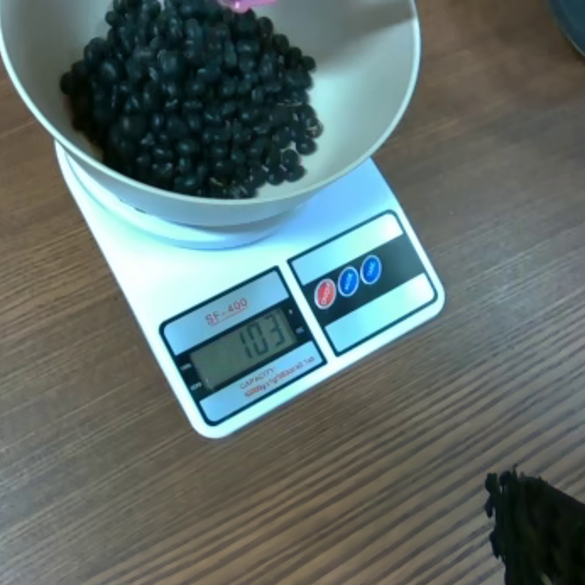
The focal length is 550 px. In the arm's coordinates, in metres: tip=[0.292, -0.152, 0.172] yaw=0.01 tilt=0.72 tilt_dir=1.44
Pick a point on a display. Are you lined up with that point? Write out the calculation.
Display: at (262, 337)
Spot straight below the gripper: (205, 466)
Error right in the picture ≈ 0.027 m
Error up in the picture ≈ 0.062 m
Picture right, in the arm's axes = (cos(yaw), sin(yaw)) = (cos(0.01), sin(0.01)) = (1.000, 0.010)
Picture up, in the arm's axes = (-sin(yaw), cos(yaw)) = (-0.010, 1.000)
Move = error right * picture right + error up * picture up = 0.027 * (1.000, 0.010) + 0.062 * (-0.010, 1.000) = (0.026, 0.062) m
Goal = tip + move = (0.292, -0.152) + (0.026, 0.062) = (0.318, -0.090) m
Length of the move = sqrt(0.026^2 + 0.062^2) = 0.067 m
Lined up (within 0.02 m)? 0.067 >= 0.02, so no
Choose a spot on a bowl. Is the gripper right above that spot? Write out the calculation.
Bowl: at (357, 34)
Spot straight below the gripper: (205, 466)
Error right in the picture ≈ 0.065 m
Error up in the picture ≈ 0.201 m
Picture right, in the arm's axes = (cos(yaw), sin(yaw)) = (cos(0.01), sin(0.01)) = (1.000, 0.010)
Picture up, in the arm's axes = (-sin(yaw), cos(yaw)) = (-0.010, 1.000)
Move = error right * picture right + error up * picture up = 0.065 * (1.000, 0.010) + 0.201 * (-0.010, 1.000) = (0.063, 0.202) m
Goal = tip + move = (0.292, -0.152) + (0.063, 0.202) = (0.355, 0.050) m
Length of the move = sqrt(0.063^2 + 0.202^2) = 0.212 m
Lined up (within 0.02 m)? 0.212 >= 0.02, so no
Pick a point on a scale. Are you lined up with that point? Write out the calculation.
Scale: at (271, 298)
Spot straight below the gripper: (205, 466)
Error right in the picture ≈ 0.030 m
Error up in the picture ≈ 0.082 m
Picture right, in the arm's axes = (cos(yaw), sin(yaw)) = (cos(0.01), sin(0.01)) = (1.000, 0.010)
Picture up, in the arm's axes = (-sin(yaw), cos(yaw)) = (-0.010, 1.000)
Move = error right * picture right + error up * picture up = 0.030 * (1.000, 0.010) + 0.082 * (-0.010, 1.000) = (0.029, 0.082) m
Goal = tip + move = (0.292, -0.152) + (0.029, 0.082) = (0.321, -0.070) m
Length of the move = sqrt(0.029^2 + 0.082^2) = 0.087 m
Lined up (within 0.02 m)? 0.087 >= 0.02, so no
